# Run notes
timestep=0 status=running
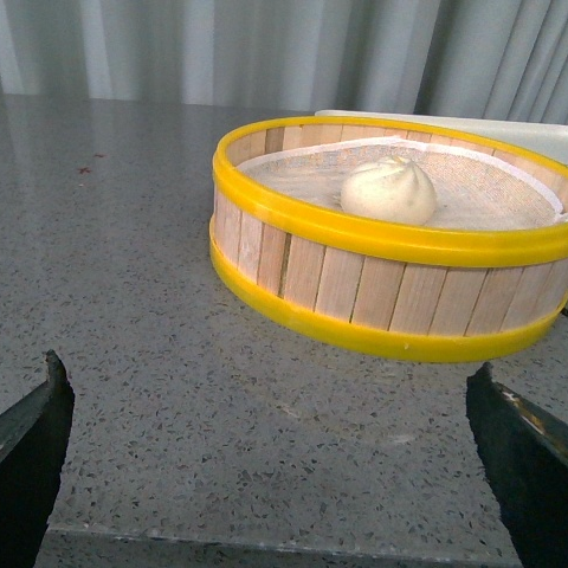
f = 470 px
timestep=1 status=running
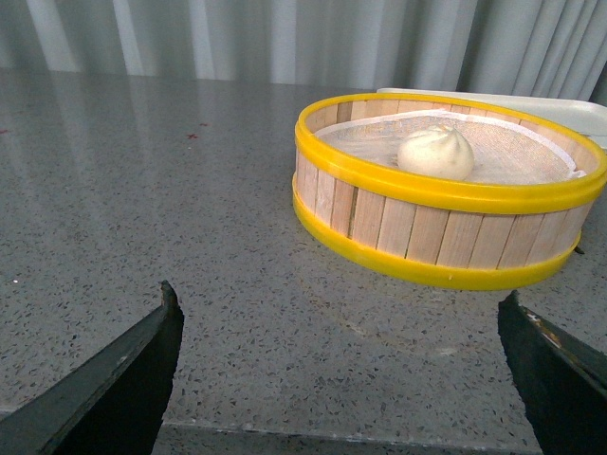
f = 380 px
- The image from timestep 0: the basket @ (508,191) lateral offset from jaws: right: 19.4 cm
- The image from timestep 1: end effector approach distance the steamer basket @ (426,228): 10.7 cm
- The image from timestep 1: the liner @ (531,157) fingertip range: 31.1 cm
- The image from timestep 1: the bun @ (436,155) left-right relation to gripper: right
